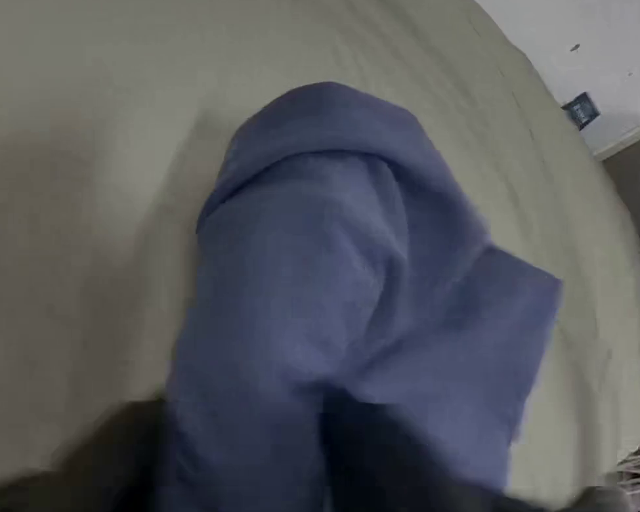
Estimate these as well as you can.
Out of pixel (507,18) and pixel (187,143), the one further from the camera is pixel (507,18).
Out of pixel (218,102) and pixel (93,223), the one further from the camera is pixel (218,102).
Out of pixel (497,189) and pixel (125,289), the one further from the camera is pixel (497,189).
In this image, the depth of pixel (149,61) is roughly 0.15 m.
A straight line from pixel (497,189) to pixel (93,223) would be 0.35 m long.
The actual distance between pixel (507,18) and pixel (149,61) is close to 1.22 m.
